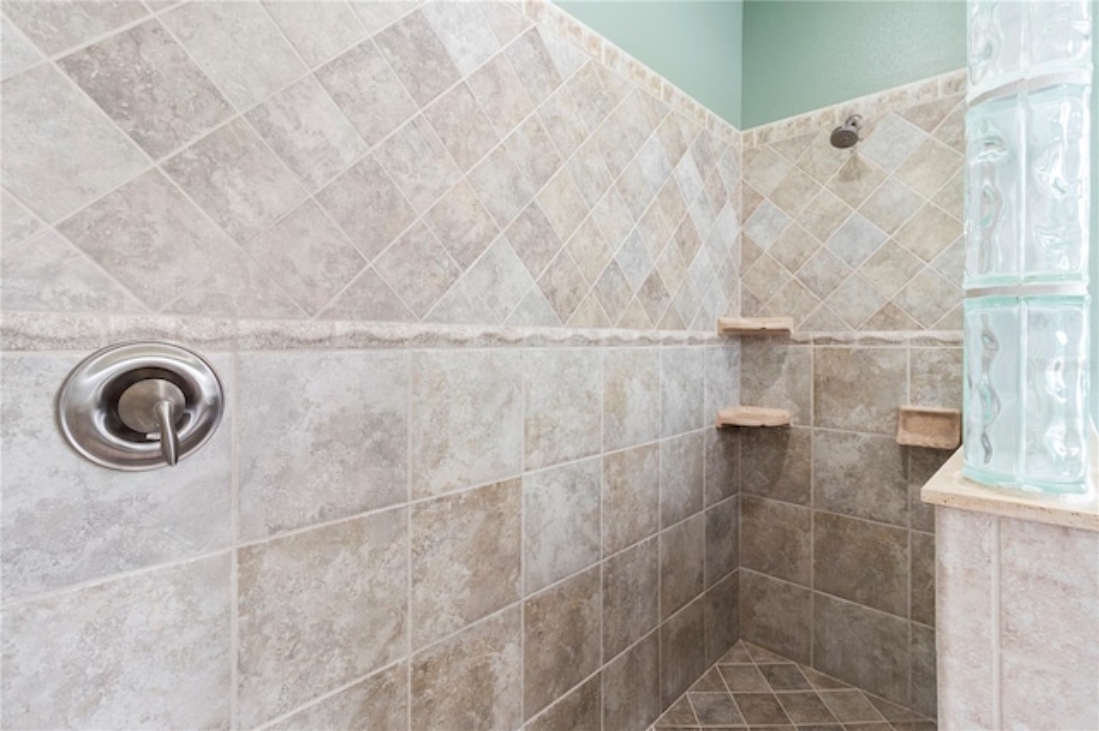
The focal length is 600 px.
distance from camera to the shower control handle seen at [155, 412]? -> 679 mm
